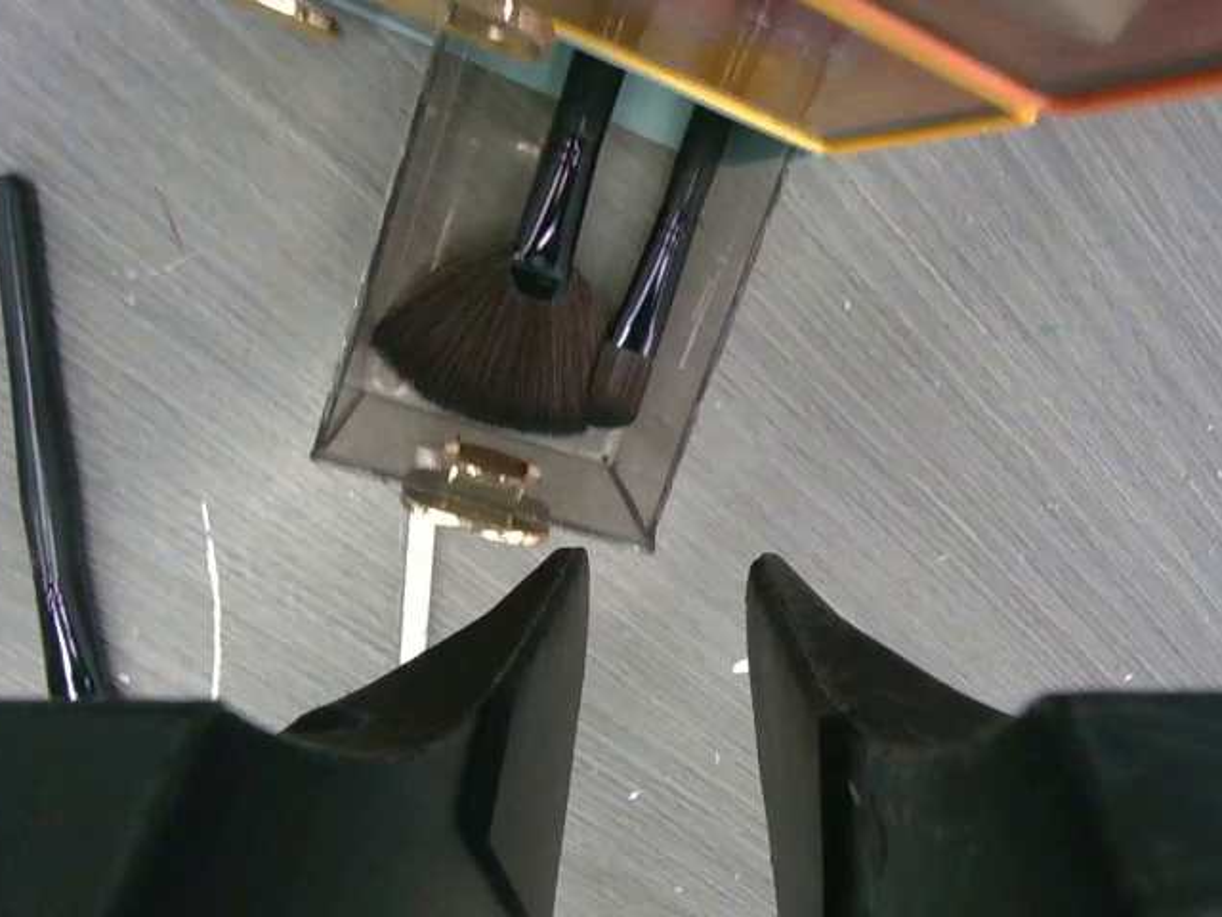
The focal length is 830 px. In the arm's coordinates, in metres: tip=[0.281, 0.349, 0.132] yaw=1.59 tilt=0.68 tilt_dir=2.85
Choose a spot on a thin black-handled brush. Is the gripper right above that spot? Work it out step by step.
Thin black-handled brush: pixel (50, 507)
Where the gripper would land: (578, 444)
Gap right in the picture ~ -0.145 m
Gap up in the picture ~ -0.010 m
Picture right, in the arm's axes = (cos(yaw), sin(yaw)) = (cos(1.59), sin(1.59)) = (-0.019, 1.000)
Picture up, in the arm's axes = (-sin(yaw), cos(yaw)) = (-1.000, -0.019)
Move = gap right * picture right + gap up * picture up = -0.145 * (-0.019, 1.000) + (-0.010) * (-1.000, -0.019) = (0.013, -0.145) m
New position = tip + move = (0.281, 0.349) + (0.013, -0.145) = (0.294, 0.204) m
Length of the move = sqrt(0.013**2 + (-0.145)**2) = 0.146 m
Lined up (within 0.02 m)? 0.146 >= 0.02, so no
